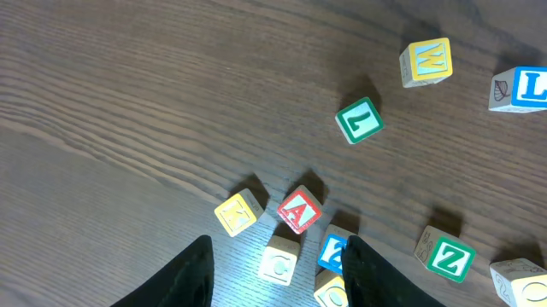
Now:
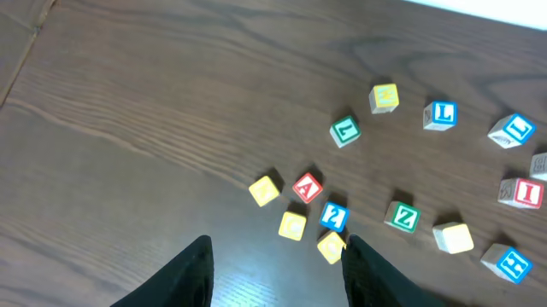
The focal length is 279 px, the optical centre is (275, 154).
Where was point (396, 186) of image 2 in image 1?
[436, 201]
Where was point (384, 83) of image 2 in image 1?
[427, 36]
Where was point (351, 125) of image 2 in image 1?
[369, 114]
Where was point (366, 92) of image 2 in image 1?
[395, 51]
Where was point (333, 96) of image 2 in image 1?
[342, 60]
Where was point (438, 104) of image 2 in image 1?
[524, 71]
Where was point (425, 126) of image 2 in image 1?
[493, 107]
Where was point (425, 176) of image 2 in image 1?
[484, 187]
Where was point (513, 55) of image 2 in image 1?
out of view
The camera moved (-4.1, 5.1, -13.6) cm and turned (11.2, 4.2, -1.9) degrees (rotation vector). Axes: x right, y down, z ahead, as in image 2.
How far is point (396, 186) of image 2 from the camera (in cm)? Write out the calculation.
In image 1: (436, 201)
Lens distortion: small
With the camera's turn undone = (436, 201) rotated by (-11.2, -4.2, 1.9) degrees = (415, 262)
Shift in y = 262 − 186 = 76 px
Pixels from centre = 262 − 154 = 108 px
Depth = (focal length × move down − pixels from centre × move ahead) ÷ shift = (279 × 5.1 − 108 × (-13.6)) ÷ 76 = (1422.9 − (-1468.8)) ÷ 76 = 2891.7 ÷ 76 = 38.0 cm
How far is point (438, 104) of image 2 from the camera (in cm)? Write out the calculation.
In image 1: (524, 71)
Lens distortion: small
With the camera's turn undone = (524, 71) rotated by (-11.2, -4.2, 1.9) degrees = (484, 138)
Shift in x = 484 − 438 = 46 px
Pixels from centre = 484 − 275 = 209 px
Depth = (focal length × move right − pixels from centre × move ahead) ÷ shift = (279 × (-4.1) − 209 × (-13.6)) ÷ 46 = (-1143.9 − (-2842.4)) ÷ 46 = 1698.5 ÷ 46 = 36.9 cm
